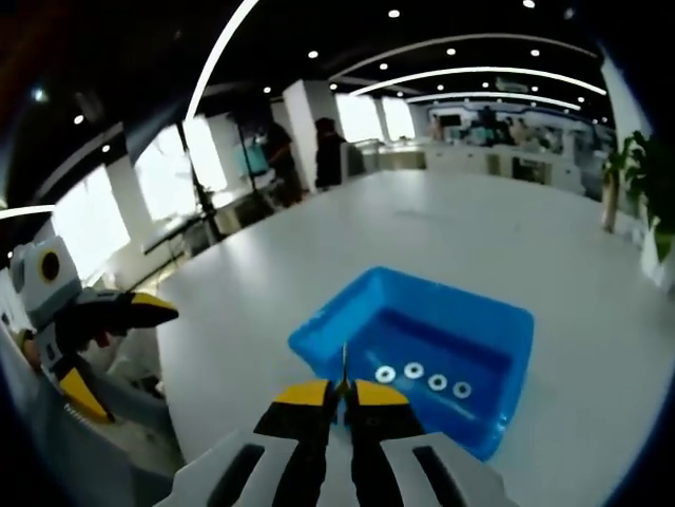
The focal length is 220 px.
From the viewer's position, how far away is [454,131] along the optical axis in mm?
3624

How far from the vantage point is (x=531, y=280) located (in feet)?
0.725

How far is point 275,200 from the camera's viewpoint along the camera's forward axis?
7.643ft

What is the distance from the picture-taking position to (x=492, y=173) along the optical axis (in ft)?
6.462

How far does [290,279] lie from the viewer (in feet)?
1.190

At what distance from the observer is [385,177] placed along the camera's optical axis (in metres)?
0.946

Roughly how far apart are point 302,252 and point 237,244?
0.276 m

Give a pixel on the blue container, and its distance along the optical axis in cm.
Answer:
(480, 413), 12.0 cm

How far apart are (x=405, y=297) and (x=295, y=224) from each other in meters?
0.468

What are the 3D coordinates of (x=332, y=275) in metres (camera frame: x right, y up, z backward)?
(-0.012, -0.008, -0.343)

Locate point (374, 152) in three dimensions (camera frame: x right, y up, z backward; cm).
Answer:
(29.1, 98.8, -168.2)

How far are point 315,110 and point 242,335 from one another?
3.858m

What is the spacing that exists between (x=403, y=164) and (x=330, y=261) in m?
3.164

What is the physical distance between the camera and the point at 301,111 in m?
3.048

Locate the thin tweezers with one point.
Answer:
(343,368)

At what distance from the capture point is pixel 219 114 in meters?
2.967

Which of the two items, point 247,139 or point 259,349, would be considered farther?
point 247,139

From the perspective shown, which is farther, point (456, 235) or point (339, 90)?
point (339, 90)

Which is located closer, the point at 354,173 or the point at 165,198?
the point at 354,173
